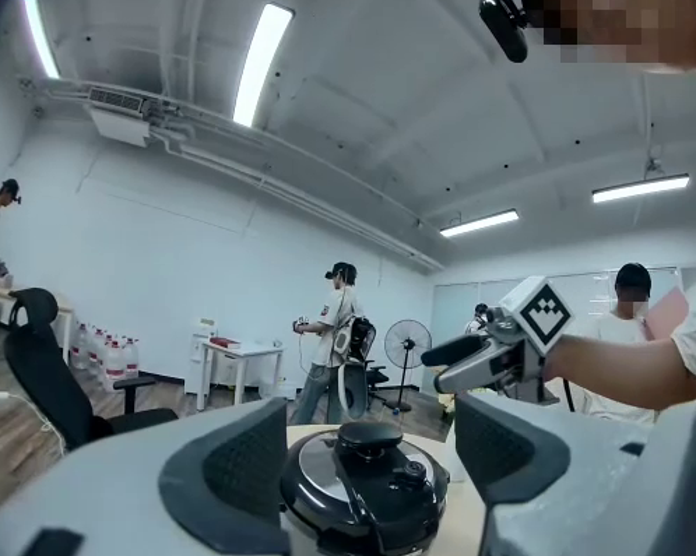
depth reading for the surface at (366,463) (cm):
23
distant one of the surface at (294,122), the surface at (542,363):
surface at (294,122)
straight-line distance the surface at (548,172) to the surface at (308,249) (cm):
375
